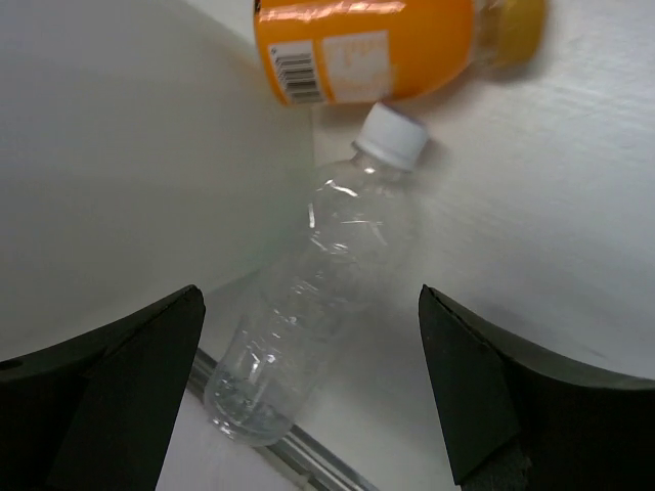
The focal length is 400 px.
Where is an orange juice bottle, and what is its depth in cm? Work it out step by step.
Pixel: (333, 51)
Edge pixels: (259, 52), (534, 52)
Span in pixels = 534 - 259 = 275 px
Real span ≈ 11.2 cm
Depth = focal length · real span / span in pixels = 400 · 11.2 / 275 = 16.3 cm
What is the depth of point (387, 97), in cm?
18.0
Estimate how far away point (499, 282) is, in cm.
20.4
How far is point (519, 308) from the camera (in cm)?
20.1
